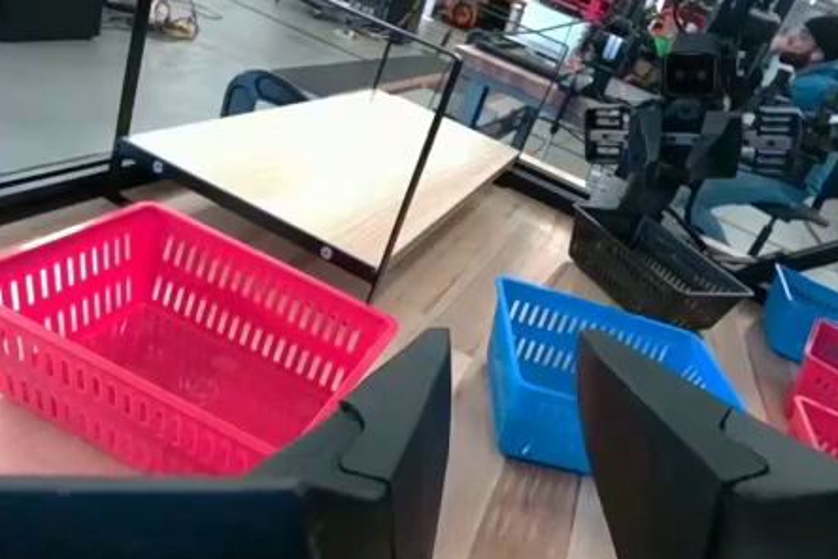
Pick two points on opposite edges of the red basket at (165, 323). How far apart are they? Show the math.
Actual size ≈ 12.0 cm
Edges: (102, 449), (210, 226)
Apparent size = √((210 − 102)² + (449 − 226)²) = 248 px
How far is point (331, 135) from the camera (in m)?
0.553
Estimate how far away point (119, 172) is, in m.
0.419
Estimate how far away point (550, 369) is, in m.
0.424
